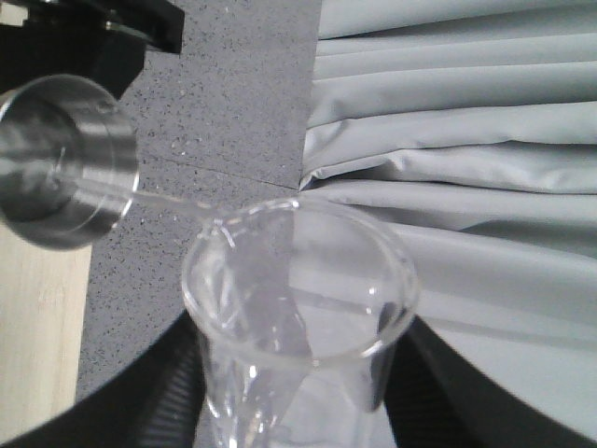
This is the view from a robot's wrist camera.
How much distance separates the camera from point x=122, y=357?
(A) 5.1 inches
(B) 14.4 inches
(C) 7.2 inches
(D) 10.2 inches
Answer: (B) 14.4 inches
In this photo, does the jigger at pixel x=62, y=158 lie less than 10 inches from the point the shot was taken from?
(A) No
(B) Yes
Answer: (B) Yes
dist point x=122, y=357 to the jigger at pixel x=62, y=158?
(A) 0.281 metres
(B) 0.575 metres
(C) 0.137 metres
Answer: (A) 0.281 metres
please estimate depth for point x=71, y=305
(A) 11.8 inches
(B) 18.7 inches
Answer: (A) 11.8 inches
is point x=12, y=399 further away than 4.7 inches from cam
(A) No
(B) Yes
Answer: (B) Yes
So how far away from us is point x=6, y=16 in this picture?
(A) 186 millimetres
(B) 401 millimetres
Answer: (A) 186 millimetres
